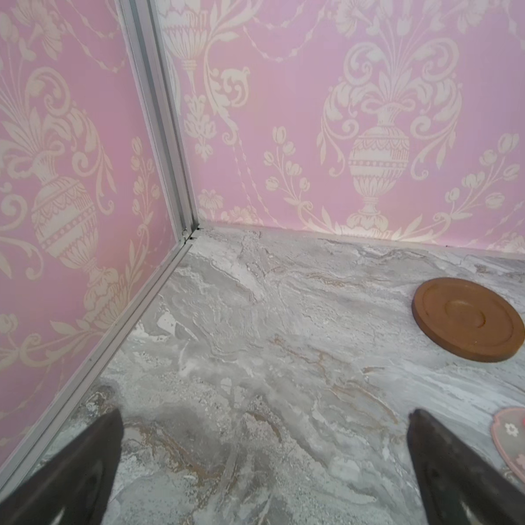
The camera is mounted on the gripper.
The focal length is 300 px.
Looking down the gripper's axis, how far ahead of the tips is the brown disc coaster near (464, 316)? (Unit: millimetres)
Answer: 210mm
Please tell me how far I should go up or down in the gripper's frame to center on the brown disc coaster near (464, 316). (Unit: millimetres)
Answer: down: 119mm
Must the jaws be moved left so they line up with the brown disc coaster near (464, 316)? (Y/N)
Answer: N
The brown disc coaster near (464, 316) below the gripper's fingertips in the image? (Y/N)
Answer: N
